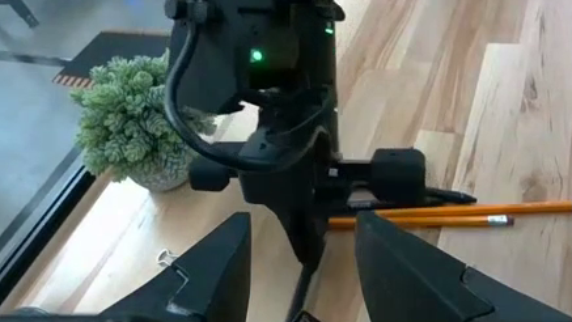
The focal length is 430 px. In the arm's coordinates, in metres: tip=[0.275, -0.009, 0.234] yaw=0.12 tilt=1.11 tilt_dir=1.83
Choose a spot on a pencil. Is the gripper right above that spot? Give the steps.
Pencil: pixel (498, 220)
Where the gripper would land: below the picture
Error right in the picture ≈ 0.112 m
Error up in the picture ≈ 0.138 m
Picture right, in the arm's axes = (cos(yaw), sin(yaw)) = (cos(0.12), sin(0.12)) = (0.993, 0.120)
Picture up, in the arm's axes = (-sin(yaw), cos(yaw)) = (-0.120, 0.993)
Move = error right × picture right + error up × picture up = 0.112 × (0.993, 0.120) + 0.138 × (-0.120, 0.993) = (0.095, 0.150) m
Target = tip + move = (0.275, -0.009) + (0.095, 0.150) = (0.370, 0.141) m
Distance to move = √(0.095² + 0.150²) = 0.178 m
Lined up (within 0.02 m)? 0.178 ≥ 0.02, so no
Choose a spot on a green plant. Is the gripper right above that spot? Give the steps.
Green plant: pixel (128, 139)
Where the gripper would land: below the picture
Error right in the picture ≈ -0.195 m
Error up in the picture ≈ 0.229 m
Picture right, in the arm's axes = (cos(yaw), sin(yaw)) = (cos(0.12), sin(0.12)) = (0.993, 0.120)
Picture up, in the arm's axes = (-sin(yaw), cos(yaw)) = (-0.120, 0.993)
Move = error right × picture right + error up × picture up = -0.195 × (0.993, 0.120) + 0.229 × (-0.120, 0.993) = (-0.221, 0.204) m
Target = tip + move = (0.275, -0.009) + (-0.221, 0.204) = (0.054, 0.195) m
Distance to move = √((-0.221)² + 0.204²) = 0.301 m
Lined up (within 0.02 m)? 0.301 ≥ 0.02, so no
